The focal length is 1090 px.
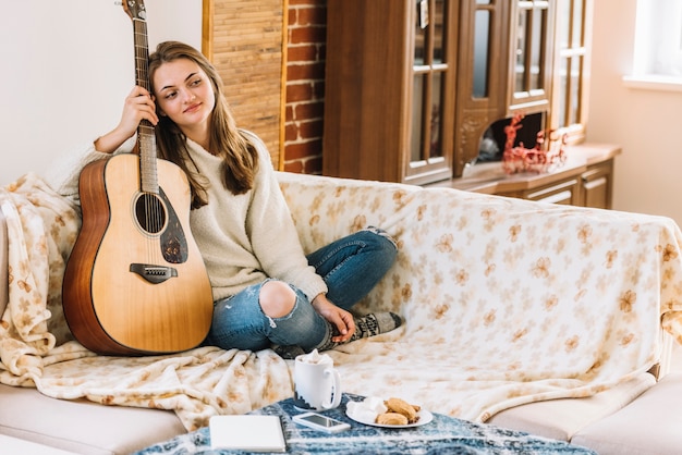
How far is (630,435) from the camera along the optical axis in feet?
7.01

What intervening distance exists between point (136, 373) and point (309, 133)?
5.70ft

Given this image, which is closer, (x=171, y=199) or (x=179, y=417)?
(x=179, y=417)

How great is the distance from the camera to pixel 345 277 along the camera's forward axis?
2836mm

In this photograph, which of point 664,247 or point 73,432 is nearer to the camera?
point 73,432

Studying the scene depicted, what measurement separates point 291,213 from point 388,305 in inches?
15.4

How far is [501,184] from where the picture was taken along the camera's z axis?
4137 mm

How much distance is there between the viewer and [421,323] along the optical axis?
113 inches

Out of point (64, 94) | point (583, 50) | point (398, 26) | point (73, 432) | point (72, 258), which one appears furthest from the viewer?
point (583, 50)

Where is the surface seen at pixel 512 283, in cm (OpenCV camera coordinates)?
(43, 14, 276)

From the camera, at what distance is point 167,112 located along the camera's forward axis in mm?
2744

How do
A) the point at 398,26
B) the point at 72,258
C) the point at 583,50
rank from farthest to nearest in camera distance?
the point at 583,50
the point at 398,26
the point at 72,258

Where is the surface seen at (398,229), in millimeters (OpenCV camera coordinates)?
(154, 4, 2945)

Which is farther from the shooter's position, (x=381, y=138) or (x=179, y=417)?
(x=381, y=138)

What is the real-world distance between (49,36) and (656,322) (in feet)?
5.63

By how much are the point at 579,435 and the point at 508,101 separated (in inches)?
91.0

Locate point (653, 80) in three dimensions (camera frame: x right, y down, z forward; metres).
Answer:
(1.47, -0.69, 5.13)

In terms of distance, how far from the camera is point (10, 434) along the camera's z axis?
84.7 inches

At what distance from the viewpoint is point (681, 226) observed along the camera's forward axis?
5.28 metres

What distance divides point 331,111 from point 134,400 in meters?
1.90

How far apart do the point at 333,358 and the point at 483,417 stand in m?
0.51

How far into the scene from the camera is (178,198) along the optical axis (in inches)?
105

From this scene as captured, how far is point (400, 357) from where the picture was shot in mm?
2674
